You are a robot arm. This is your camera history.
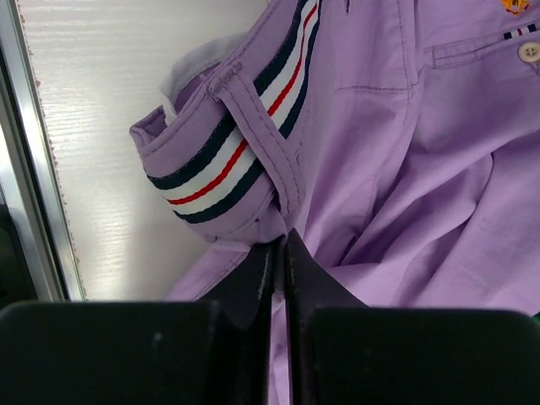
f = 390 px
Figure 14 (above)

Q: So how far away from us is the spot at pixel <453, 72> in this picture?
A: Roughly 273 millimetres from the viewpoint.
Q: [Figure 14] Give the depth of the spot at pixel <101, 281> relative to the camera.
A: Approximately 284 millimetres.
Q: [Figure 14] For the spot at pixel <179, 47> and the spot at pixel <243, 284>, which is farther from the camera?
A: The spot at pixel <179, 47> is the farther one.
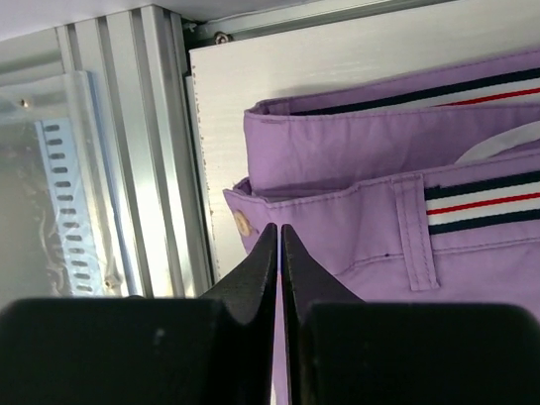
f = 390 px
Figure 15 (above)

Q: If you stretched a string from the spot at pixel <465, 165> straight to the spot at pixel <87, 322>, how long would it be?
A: Straight line: 183 millimetres.
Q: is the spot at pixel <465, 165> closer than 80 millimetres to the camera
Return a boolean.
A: False
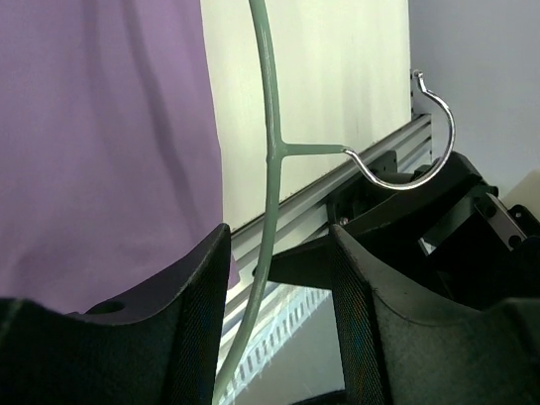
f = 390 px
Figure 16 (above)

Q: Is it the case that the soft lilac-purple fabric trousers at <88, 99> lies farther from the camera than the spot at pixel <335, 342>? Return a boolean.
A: False
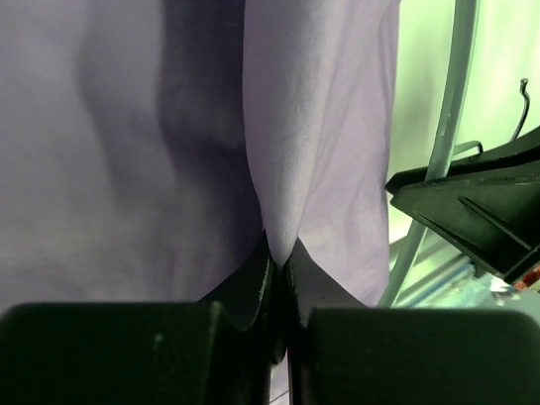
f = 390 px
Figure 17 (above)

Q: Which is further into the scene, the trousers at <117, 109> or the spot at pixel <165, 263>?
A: It's the spot at pixel <165, 263>.
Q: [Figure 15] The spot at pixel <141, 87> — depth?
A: Approximately 264 millimetres.
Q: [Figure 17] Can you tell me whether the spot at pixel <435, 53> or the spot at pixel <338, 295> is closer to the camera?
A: Going with the spot at pixel <338, 295>.
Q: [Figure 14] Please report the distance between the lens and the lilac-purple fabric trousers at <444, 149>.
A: The lilac-purple fabric trousers at <444, 149> sits about 272 millimetres away.
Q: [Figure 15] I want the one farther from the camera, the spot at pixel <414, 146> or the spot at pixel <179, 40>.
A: The spot at pixel <179, 40> is further.
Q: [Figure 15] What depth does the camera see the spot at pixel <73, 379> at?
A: Approximately 32 millimetres.
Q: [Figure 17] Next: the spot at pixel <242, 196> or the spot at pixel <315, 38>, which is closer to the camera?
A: Pretty sure it's the spot at pixel <315, 38>.
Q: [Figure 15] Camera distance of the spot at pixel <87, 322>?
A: About 35 millimetres from the camera.
